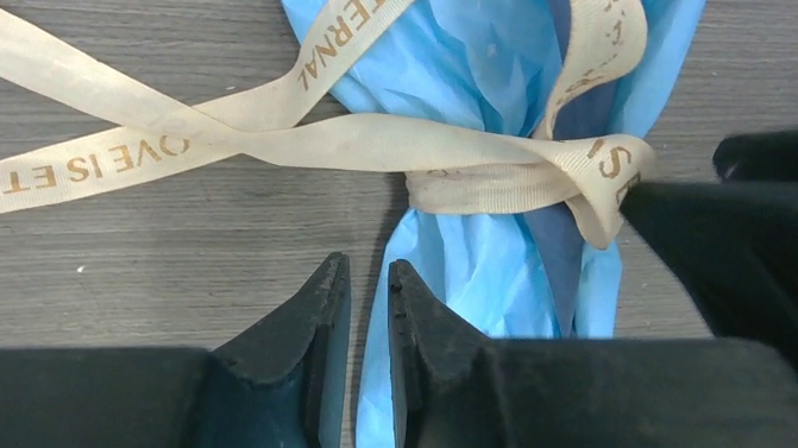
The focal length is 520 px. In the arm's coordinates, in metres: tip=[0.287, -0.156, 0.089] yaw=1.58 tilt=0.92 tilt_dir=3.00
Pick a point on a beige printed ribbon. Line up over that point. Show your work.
Beige printed ribbon: pixel (477, 171)
Spot straight below the gripper: (335, 255)
Gap right in the picture ≈ 0.038 m
Gap up in the picture ≈ 0.031 m
Picture right, in the arm's axes = (cos(yaw), sin(yaw)) = (cos(1.58), sin(1.58)) = (-0.009, 1.000)
Picture up, in the arm's axes = (-sin(yaw), cos(yaw)) = (-1.000, -0.009)
Move = gap right * picture right + gap up * picture up = 0.038 * (-0.009, 1.000) + 0.031 * (-1.000, -0.009) = (-0.031, 0.038) m
Goal = tip + move = (0.287, -0.156) + (-0.031, 0.038) = (0.256, -0.118) m
Length of the move = sqrt((-0.031)^2 + 0.038^2) = 0.049 m
Lined up already (within 0.02 m)? 0.049 >= 0.02, so no
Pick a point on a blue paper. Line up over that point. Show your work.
Blue paper: pixel (460, 67)
Spot straight below the gripper: (335, 255)
Gap right in the picture ≈ 0.038 m
Gap up in the picture ≈ 0.069 m
Picture right, in the arm's axes = (cos(yaw), sin(yaw)) = (cos(1.58), sin(1.58)) = (-0.009, 1.000)
Picture up, in the arm's axes = (-sin(yaw), cos(yaw)) = (-1.000, -0.009)
Move = gap right * picture right + gap up * picture up = 0.038 * (-0.009, 1.000) + 0.069 * (-1.000, -0.009) = (-0.069, 0.037) m
Goal = tip + move = (0.287, -0.156) + (-0.069, 0.037) = (0.218, -0.119) m
Length of the move = sqrt((-0.069)^2 + 0.037^2) = 0.078 m
Lined up already (within 0.02 m)? 0.078 >= 0.02, so no
